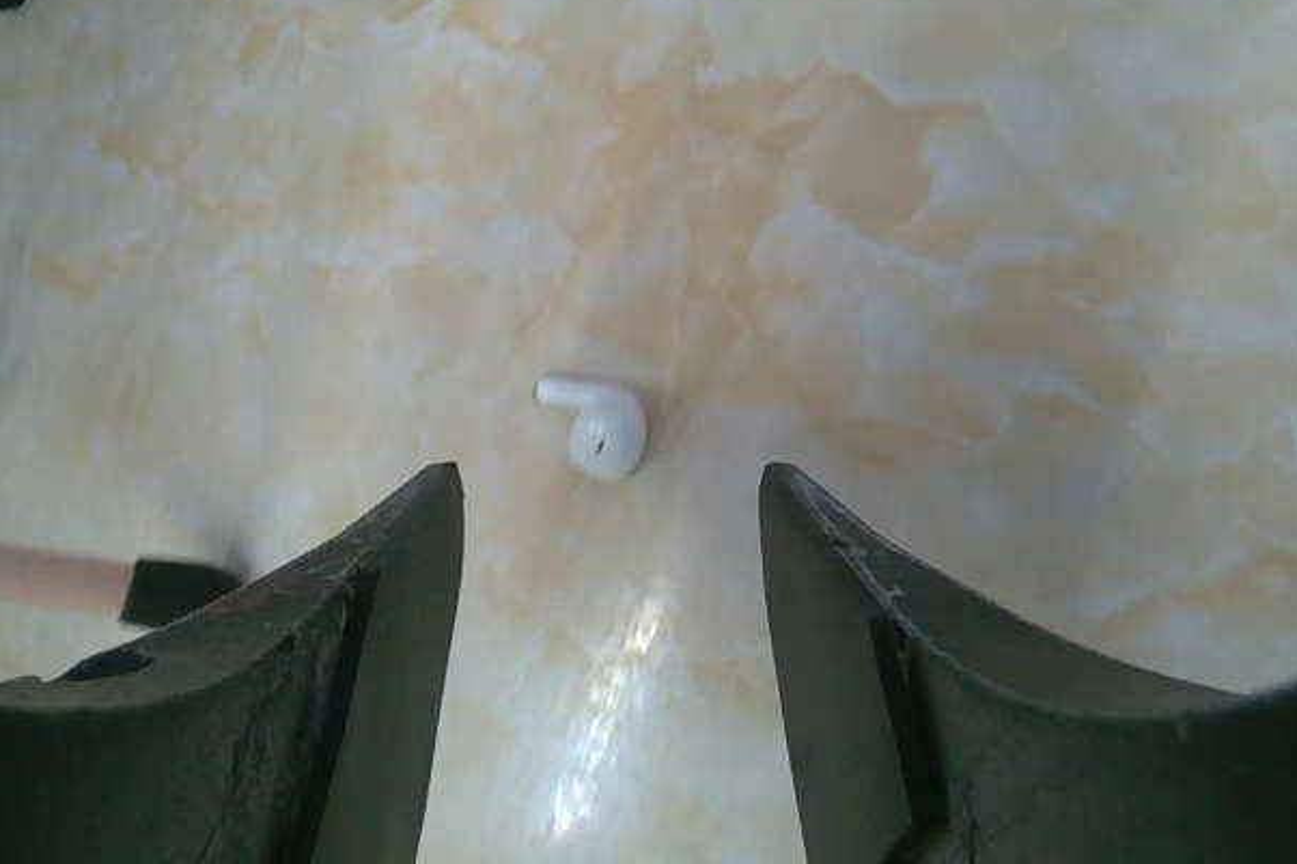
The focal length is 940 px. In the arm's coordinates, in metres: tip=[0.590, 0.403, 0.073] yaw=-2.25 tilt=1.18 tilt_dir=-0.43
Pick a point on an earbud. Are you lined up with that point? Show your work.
Earbud: pixel (606, 438)
Spot straight below the gripper: (724, 501)
Offset right in the picture ≈ -0.026 m
Offset up in the picture ≈ 0.014 m
Picture right, in the arm's axes = (cos(yaw), sin(yaw)) = (cos(-2.25), sin(-2.25)) = (-0.628, -0.778)
Picture up, in the arm's axes = (-sin(yaw), cos(yaw)) = (0.778, -0.628)
Move = offset right × picture right + offset up × picture up = -0.026 × (-0.628, -0.778) + 0.014 × (0.778, -0.628) = (0.027, 0.011) m
Target = tip + move = (0.590, 0.403) + (0.027, 0.011) = (0.617, 0.414) m
Distance to move = √(0.027² + 0.011²) = 0.029 m
Lined up (within 0.02 m)? 0.029 ≥ 0.02, so no
